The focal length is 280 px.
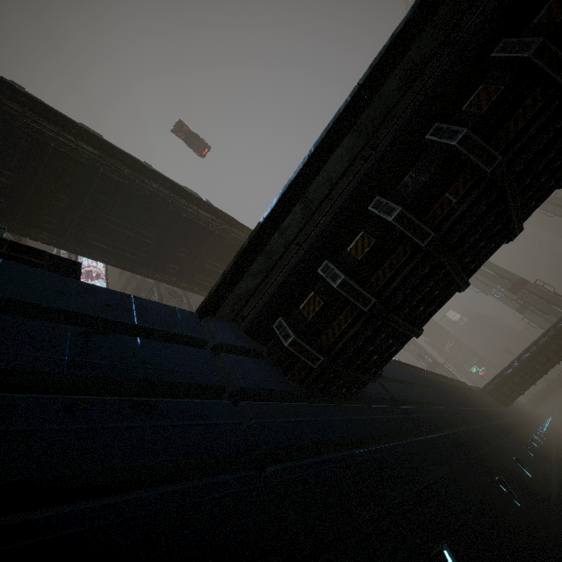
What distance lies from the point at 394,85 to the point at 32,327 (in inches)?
238

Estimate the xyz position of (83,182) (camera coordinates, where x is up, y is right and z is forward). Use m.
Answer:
(4.43, -8.84, 12.60)

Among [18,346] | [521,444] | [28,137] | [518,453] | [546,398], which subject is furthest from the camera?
[546,398]

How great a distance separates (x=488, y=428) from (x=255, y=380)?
14744 mm

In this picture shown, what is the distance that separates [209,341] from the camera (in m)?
4.90

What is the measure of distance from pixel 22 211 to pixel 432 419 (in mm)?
17943

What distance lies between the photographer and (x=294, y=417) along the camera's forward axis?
439cm

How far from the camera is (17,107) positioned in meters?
10.7

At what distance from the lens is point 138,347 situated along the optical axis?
3.53 metres

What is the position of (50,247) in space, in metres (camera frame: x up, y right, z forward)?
(4.05, -27.61, 33.66)

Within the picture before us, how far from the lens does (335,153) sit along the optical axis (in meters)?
4.83

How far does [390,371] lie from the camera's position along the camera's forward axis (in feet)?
34.1

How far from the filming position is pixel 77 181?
12.5 m

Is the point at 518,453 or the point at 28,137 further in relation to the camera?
the point at 518,453

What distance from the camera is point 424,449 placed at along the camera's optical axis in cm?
659

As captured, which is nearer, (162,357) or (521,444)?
(162,357)

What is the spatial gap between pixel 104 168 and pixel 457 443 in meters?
17.1

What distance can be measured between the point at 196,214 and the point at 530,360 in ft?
99.6

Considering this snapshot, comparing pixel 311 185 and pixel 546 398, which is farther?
pixel 546 398

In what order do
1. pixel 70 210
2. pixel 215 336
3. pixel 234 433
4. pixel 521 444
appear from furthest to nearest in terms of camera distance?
pixel 521 444, pixel 70 210, pixel 215 336, pixel 234 433

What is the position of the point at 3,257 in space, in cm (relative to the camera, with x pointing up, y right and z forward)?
(35, -413, 419)

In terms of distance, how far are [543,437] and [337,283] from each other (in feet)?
128

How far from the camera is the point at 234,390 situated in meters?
4.13
